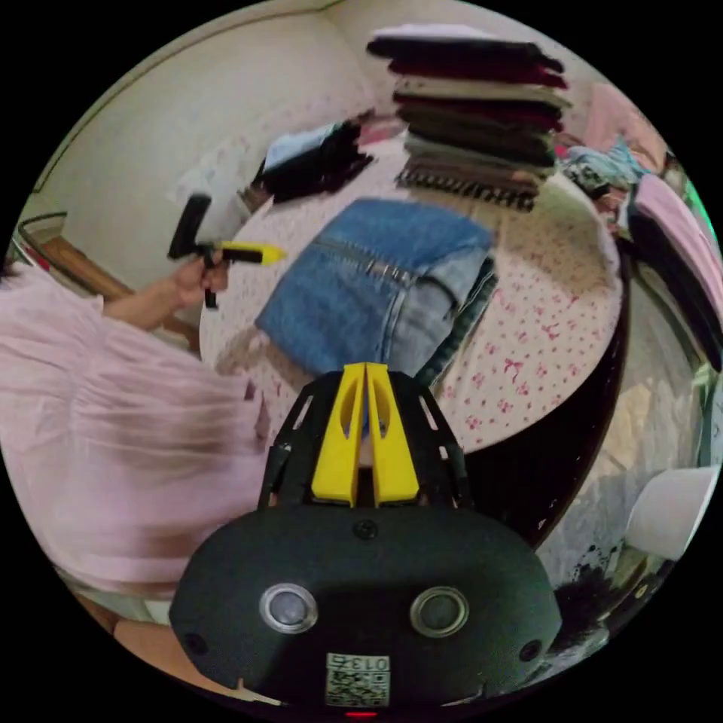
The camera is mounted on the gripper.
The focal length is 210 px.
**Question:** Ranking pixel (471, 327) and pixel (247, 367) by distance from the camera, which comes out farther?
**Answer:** Comparing how far pixel (471, 327) and pixel (247, 367) are from the camera, the farther is pixel (247, 367).

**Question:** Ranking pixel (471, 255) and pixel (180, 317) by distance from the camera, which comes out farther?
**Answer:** Comparing how far pixel (471, 255) and pixel (180, 317) are from the camera, the farther is pixel (180, 317).

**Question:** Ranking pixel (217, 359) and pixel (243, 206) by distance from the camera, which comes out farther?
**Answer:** Comparing how far pixel (217, 359) and pixel (243, 206) are from the camera, the farther is pixel (243, 206).

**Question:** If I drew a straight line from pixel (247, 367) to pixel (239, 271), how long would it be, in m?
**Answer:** The straight-line distance between pixel (247, 367) and pixel (239, 271) is 0.486 m.

